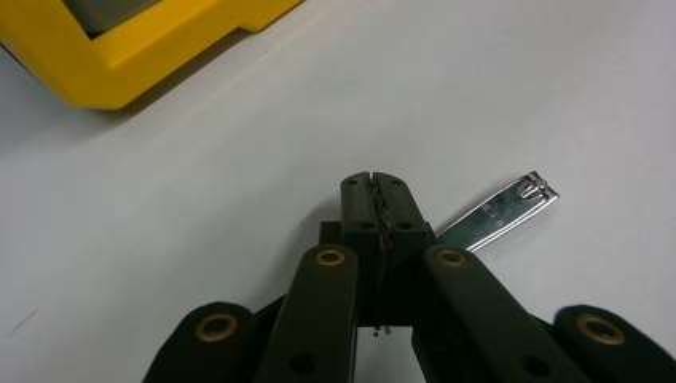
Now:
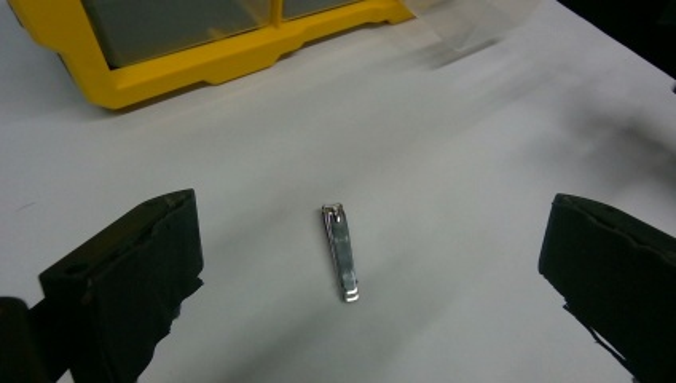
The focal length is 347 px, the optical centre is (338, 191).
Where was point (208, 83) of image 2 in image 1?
[246, 31]
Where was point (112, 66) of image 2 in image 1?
[92, 33]
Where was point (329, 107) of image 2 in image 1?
[432, 20]
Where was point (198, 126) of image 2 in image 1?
[254, 101]
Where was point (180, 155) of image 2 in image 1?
[245, 154]
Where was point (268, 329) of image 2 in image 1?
out of view
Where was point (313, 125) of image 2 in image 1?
[422, 52]
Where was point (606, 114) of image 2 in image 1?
out of view
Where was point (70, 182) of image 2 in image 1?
[88, 249]
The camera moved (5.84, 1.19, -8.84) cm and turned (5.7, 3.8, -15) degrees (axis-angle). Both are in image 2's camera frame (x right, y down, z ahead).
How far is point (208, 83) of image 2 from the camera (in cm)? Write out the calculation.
Same point in image 1: (246, 31)
Lens distortion: small
With the camera's turn undone = (246, 31) rotated by (-5.7, -3.8, 15) degrees = (265, 48)
Disparity in x = 265 - 208 = 57 px
Pixels from centre = 265 - 338 = -73 px
Depth = (focal length × move right - pixels from centre × move ahead) / disparity = (347 × 5.84 - (-73) × (-8.84)) / 57 = (2026.48 - 645.32) / 57 = 1381.16 / 57 = 24.2 cm
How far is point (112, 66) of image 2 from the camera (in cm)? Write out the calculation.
Same point in image 1: (92, 33)
Lens distortion: small
With the camera's turn undone = (92, 33) rotated by (-5.7, -3.8, 15) degrees = (115, 7)
Disparity in y = 7 - 66 = -59 px
Pixels from centre = 7 - 191 = -184 px
Depth = (focal length × move down - pixels from centre × move ahead) / disparity = (347 × 1.19 - (-184) × (-8.84)) / (-59) = (412.93 - 1626.56) / (-59) = -1213.63 / (-59) = 20.6 cm
